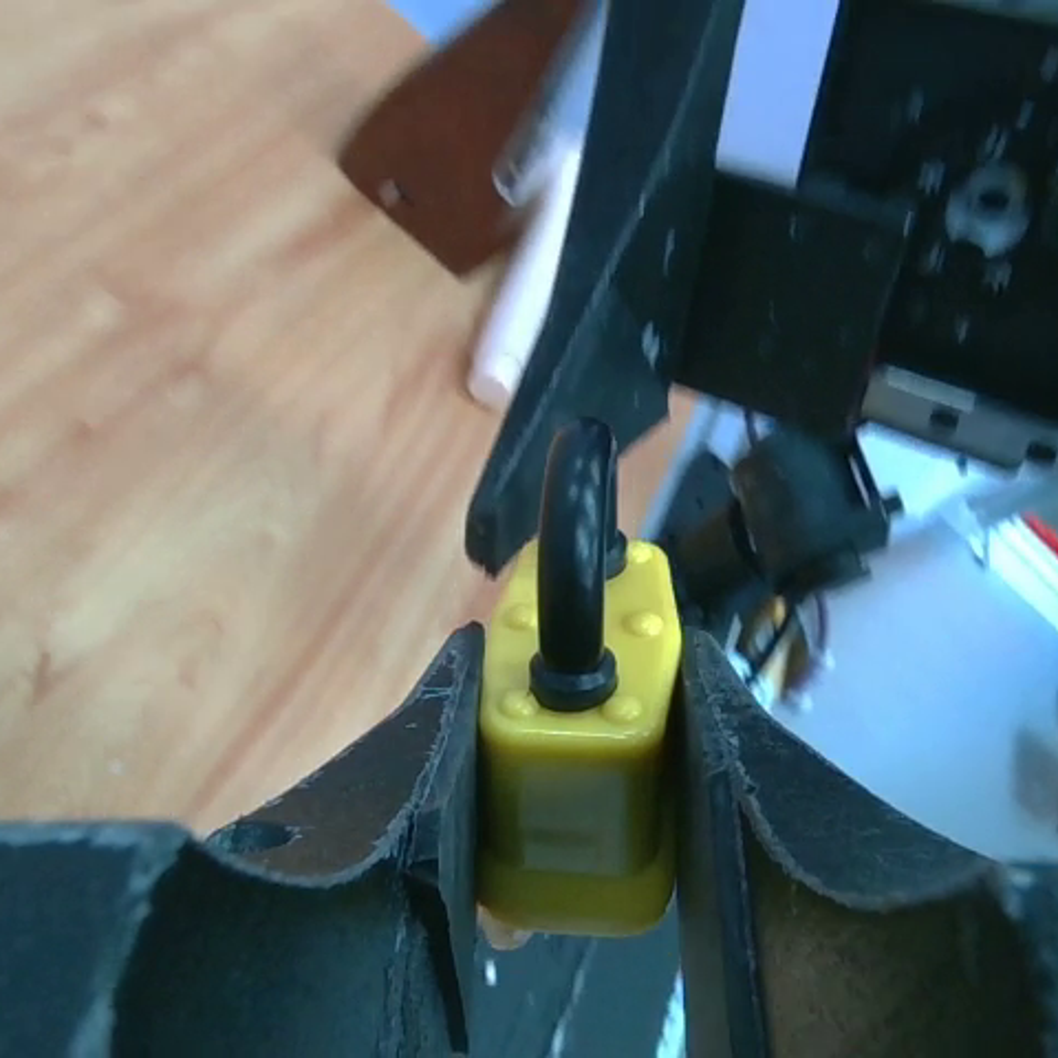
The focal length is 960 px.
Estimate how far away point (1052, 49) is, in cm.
15.6
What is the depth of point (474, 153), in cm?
53.2
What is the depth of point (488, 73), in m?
0.504
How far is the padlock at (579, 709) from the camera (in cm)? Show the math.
True size: about 6.4 cm
Edges: (573, 933), (588, 419)
Apparent size = sqrt((588 - 573)^2 + (933 - 419)^2) = 514 px
Depth = focal length * true size / apparent size = 960 * 6.4 / 514 = 12.0 cm
